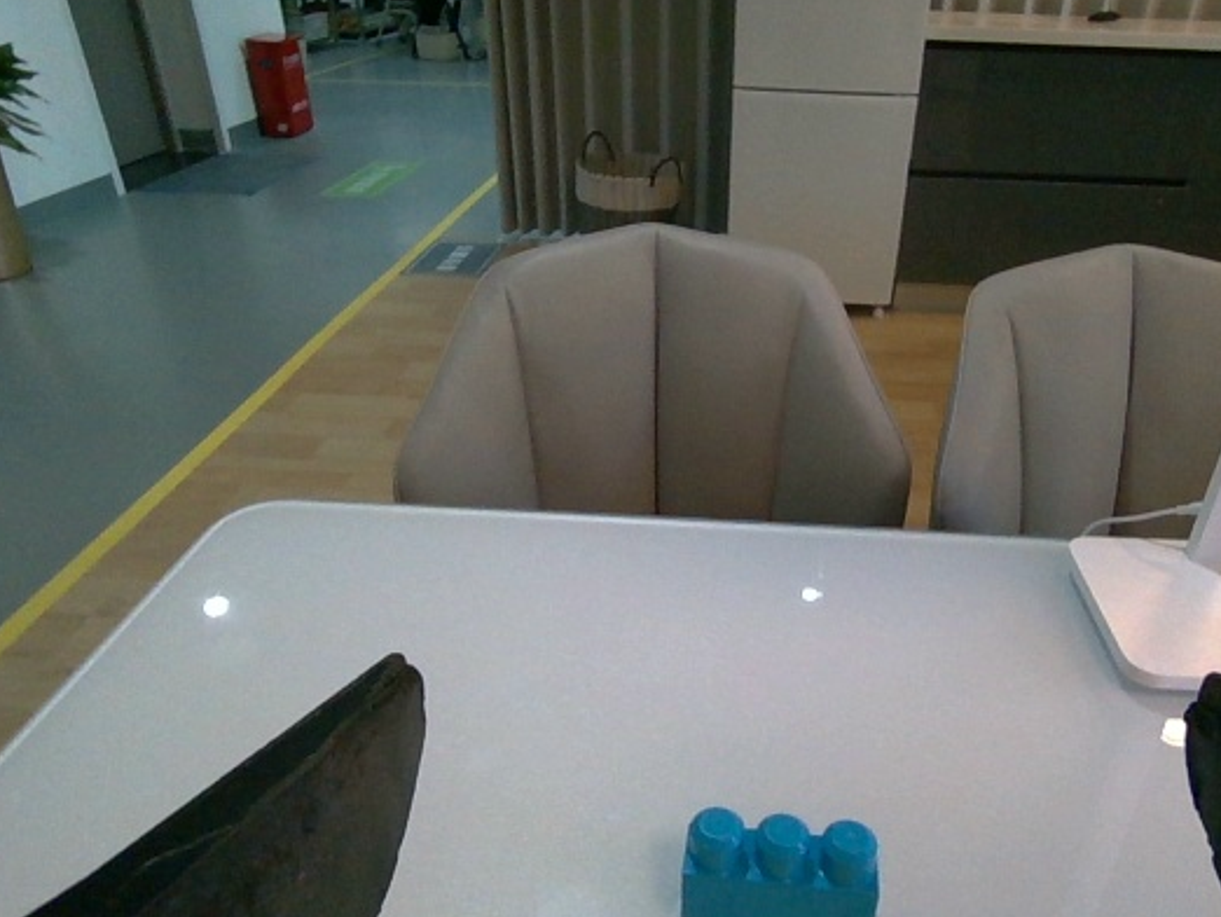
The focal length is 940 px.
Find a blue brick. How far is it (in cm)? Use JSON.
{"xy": [770, 878], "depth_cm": 44.3}
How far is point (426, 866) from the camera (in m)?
0.50
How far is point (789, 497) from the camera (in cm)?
93.5
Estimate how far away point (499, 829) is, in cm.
52.3
